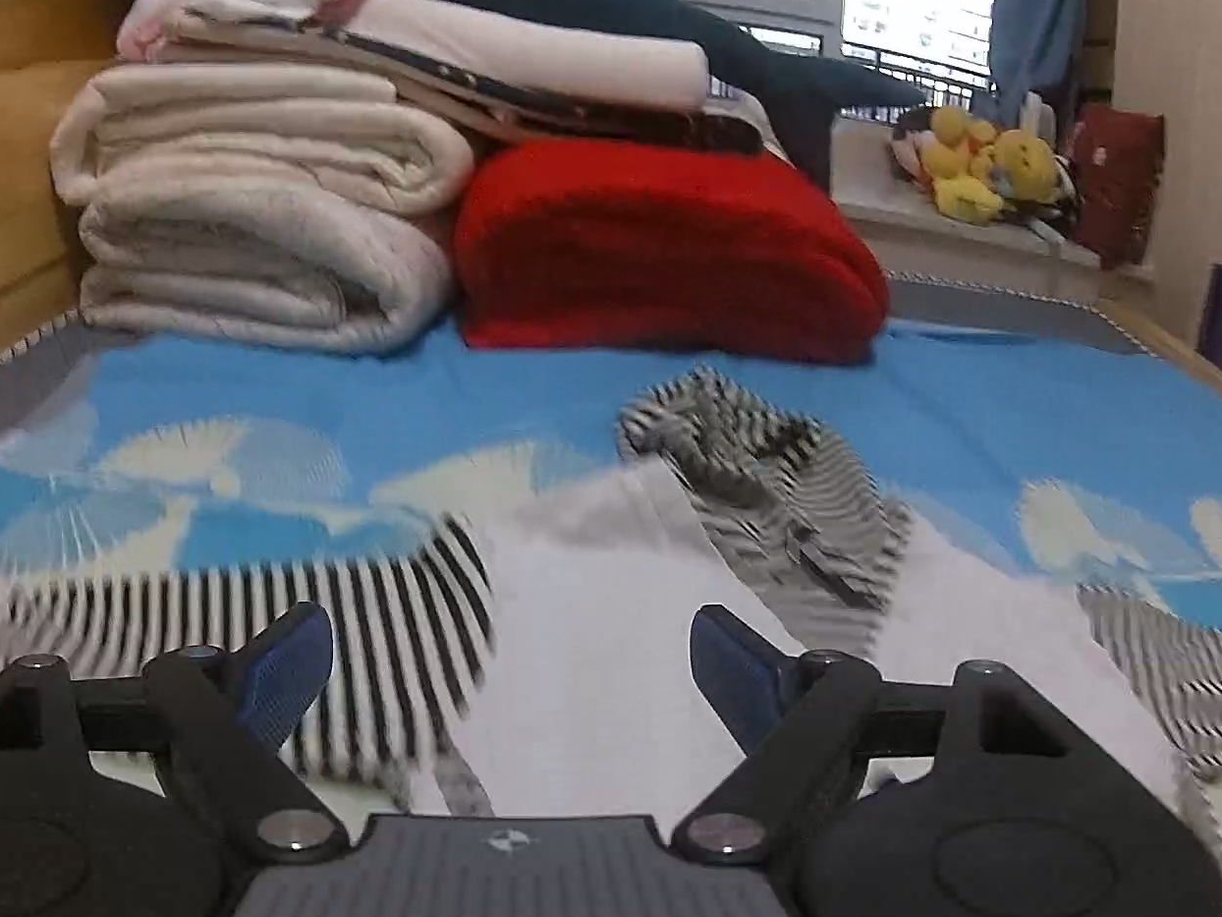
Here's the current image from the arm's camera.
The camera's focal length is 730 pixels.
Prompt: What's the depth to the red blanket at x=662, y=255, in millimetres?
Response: 836 mm.

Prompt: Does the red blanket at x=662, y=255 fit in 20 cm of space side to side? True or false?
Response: False.

